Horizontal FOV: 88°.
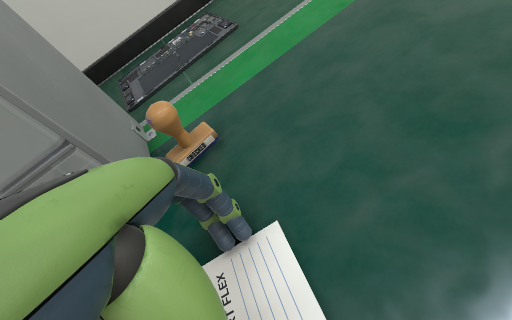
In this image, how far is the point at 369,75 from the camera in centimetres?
26.5

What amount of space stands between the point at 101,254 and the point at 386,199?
179mm

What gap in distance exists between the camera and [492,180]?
0.165 meters

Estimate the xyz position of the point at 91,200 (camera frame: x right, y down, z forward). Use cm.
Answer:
(-4.4, 1.1, 7.0)

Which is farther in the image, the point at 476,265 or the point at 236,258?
the point at 236,258

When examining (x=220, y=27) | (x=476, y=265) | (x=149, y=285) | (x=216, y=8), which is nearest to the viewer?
(x=149, y=285)

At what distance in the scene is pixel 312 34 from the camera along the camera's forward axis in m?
0.356

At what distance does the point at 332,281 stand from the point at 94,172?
15.3 centimetres

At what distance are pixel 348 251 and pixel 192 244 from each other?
135 millimetres

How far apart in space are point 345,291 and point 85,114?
0.923 ft

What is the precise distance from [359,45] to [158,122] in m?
0.235

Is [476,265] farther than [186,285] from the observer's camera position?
Yes

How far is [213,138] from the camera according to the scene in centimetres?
30.3

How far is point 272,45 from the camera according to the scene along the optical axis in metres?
0.386

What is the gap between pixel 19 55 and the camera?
0.758 ft

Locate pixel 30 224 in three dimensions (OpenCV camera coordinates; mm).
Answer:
(-47, 14, 56)

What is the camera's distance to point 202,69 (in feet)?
1.473

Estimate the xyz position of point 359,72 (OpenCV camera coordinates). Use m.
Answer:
(0.107, -0.090, 0.273)

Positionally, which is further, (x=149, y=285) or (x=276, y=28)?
(x=276, y=28)

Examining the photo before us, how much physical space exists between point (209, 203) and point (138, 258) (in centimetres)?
11.3

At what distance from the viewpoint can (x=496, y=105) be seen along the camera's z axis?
0.191 metres

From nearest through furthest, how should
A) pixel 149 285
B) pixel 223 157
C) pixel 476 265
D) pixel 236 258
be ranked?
1. pixel 149 285
2. pixel 476 265
3. pixel 236 258
4. pixel 223 157

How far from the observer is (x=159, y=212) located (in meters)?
0.098
